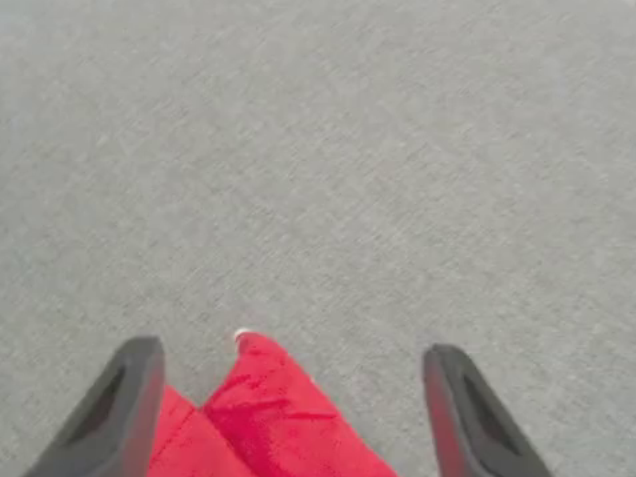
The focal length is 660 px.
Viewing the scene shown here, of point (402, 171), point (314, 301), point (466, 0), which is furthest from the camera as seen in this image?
point (466, 0)

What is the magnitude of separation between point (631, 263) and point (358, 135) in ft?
0.412

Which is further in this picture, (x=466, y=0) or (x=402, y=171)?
(x=466, y=0)

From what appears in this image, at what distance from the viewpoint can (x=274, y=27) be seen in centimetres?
35.4

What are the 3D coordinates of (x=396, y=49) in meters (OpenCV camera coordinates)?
(0.039, -0.093, 0.341)

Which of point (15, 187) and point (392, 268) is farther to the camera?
point (15, 187)

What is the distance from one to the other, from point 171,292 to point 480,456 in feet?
0.641

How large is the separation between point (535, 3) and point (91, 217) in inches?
10.12

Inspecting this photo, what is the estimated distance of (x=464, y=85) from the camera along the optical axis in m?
0.325

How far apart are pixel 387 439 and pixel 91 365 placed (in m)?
0.115

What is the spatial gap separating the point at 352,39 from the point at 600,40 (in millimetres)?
124

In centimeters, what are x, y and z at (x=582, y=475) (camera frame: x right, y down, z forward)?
(8.7, 7.8, 21.7)

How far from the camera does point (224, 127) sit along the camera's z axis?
312 millimetres

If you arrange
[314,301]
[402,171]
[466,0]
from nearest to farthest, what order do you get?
[314,301]
[402,171]
[466,0]

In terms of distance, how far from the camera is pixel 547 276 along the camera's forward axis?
26.1 centimetres

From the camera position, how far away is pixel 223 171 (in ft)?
0.973

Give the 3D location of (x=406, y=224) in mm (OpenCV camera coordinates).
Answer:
(36, -5, 276)

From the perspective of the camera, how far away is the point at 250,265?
0.267m

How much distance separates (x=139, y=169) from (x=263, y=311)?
96 millimetres

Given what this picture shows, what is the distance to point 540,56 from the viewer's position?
0.340m

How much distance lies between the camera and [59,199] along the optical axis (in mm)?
292

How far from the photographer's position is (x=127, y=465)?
0.082m
